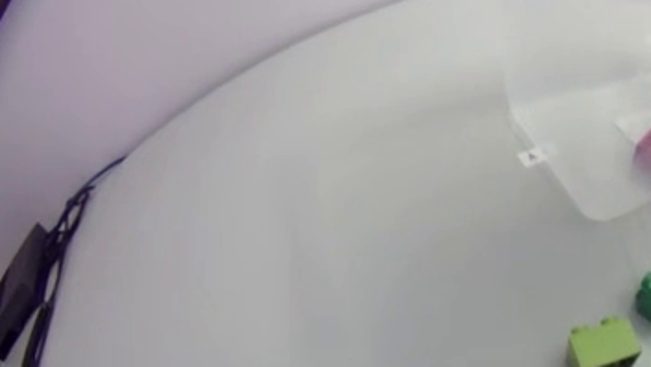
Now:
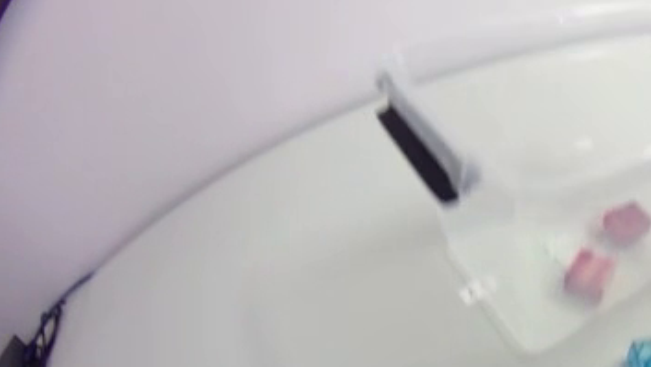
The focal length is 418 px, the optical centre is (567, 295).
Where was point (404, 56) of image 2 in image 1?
out of view
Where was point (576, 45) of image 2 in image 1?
out of view
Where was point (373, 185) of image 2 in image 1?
[431, 59]
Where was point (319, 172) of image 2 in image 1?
[374, 48]
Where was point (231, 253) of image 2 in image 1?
[271, 121]
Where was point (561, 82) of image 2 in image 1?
out of view
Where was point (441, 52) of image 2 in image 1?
out of view
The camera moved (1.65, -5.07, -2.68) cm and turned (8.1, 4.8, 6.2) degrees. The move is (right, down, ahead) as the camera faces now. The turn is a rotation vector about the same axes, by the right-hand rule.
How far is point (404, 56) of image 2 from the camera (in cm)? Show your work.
Match in image 1: out of view, so can't triangulate
Depth by eye ≈ 22.0 cm
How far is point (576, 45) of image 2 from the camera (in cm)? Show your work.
Match in image 1: out of view, so can't triangulate
Depth by eye ≈ 29.2 cm
